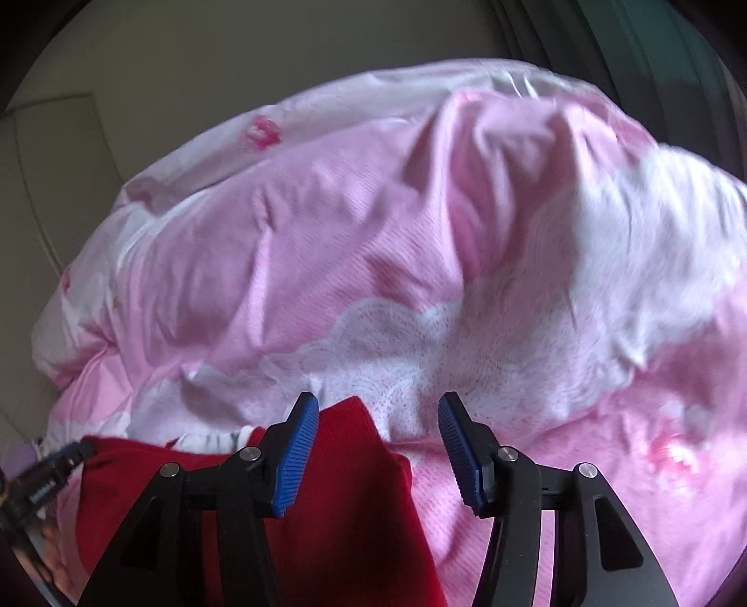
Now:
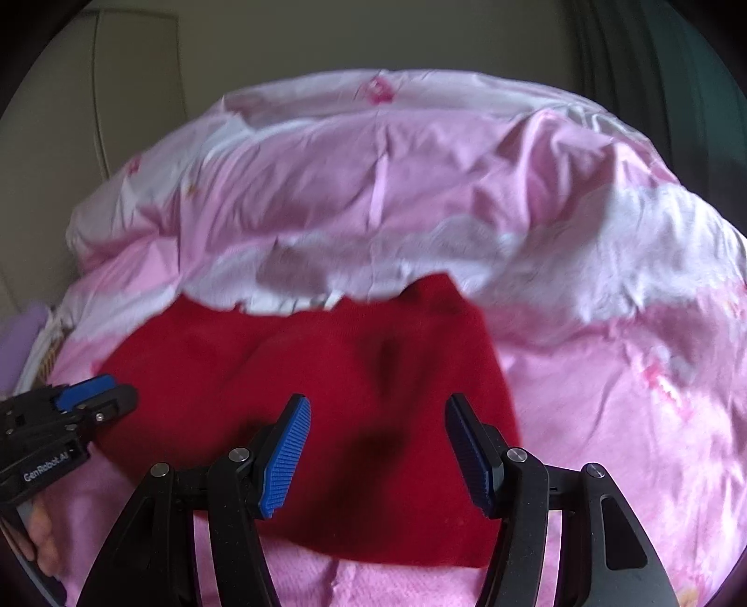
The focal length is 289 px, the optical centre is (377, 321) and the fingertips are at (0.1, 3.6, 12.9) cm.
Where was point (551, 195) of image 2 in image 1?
[488, 224]
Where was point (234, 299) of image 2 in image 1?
[167, 435]
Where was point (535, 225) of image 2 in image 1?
[472, 279]
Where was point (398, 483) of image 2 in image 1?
out of view
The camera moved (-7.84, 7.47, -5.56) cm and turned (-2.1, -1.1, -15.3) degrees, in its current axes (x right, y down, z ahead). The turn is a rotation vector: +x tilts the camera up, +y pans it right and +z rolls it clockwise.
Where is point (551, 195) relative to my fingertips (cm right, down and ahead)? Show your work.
In image 1: (488, 224)
Lens distortion: too large to triangulate
Depth by eye ≈ 22.5 cm
Right of the camera ≈ 17.0 cm
Down from the camera ≈ -12.3 cm
From the fingertips = (right, down, depth) - fingertips = (17.0, -12.3, 22.5) - (0.1, 3.6, 12.9) = (16.9, -15.9, 9.6) cm
Between the fingers? no
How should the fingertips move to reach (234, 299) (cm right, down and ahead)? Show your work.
In image 1: (167, 435)
Lens distortion: too large to triangulate
Depth by eye ≈ 28.6 cm
Right of the camera ≈ -15.6 cm
Down from the camera ≈ -2.4 cm
From the fingertips = (right, down, depth) - fingertips = (-15.6, -2.4, 28.6) - (0.1, 3.6, 12.9) = (-15.7, -6.0, 15.7) cm
Between the fingers? no
